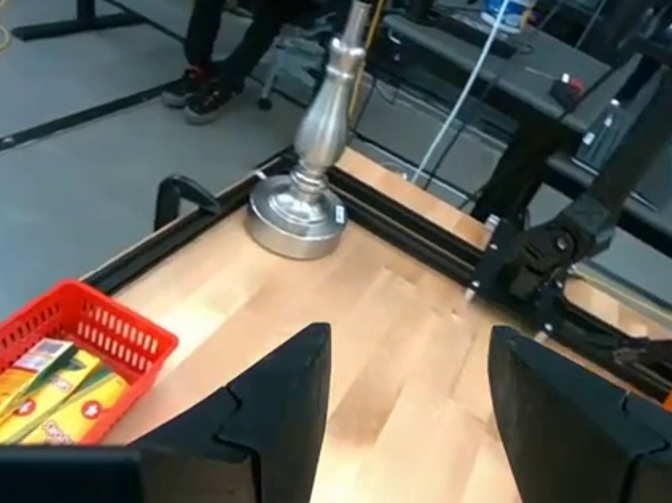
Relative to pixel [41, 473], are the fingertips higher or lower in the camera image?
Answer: Higher
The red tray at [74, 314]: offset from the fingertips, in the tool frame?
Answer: 25.9 cm to the left, 14.3 cm down and 30.3 cm forward
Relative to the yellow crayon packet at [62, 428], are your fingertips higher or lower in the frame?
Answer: Higher
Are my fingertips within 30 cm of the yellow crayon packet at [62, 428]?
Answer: No
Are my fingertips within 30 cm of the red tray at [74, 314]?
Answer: No
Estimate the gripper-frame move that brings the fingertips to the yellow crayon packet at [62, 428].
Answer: 23.1 cm to the left, 19.4 cm down and 21.5 cm forward
